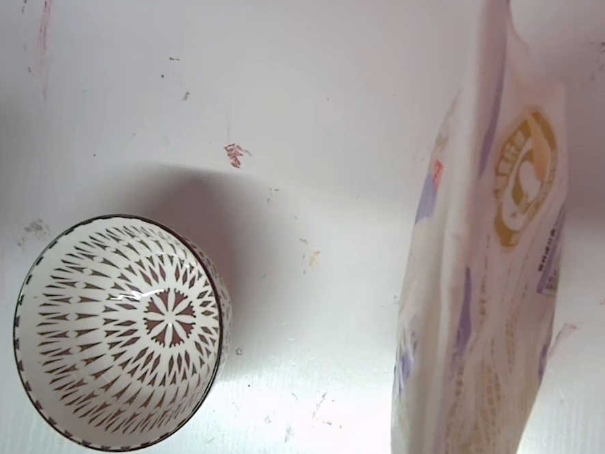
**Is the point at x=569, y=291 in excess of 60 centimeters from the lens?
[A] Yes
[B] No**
B

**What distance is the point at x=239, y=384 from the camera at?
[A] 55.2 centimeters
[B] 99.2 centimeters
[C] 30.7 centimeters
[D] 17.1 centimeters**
C

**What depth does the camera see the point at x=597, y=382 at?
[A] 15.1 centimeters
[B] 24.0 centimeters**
B

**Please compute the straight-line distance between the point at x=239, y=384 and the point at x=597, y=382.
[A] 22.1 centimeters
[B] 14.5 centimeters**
A

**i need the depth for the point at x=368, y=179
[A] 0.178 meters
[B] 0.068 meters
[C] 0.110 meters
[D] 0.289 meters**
D

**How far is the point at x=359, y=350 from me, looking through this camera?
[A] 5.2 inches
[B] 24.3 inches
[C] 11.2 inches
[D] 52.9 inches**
C

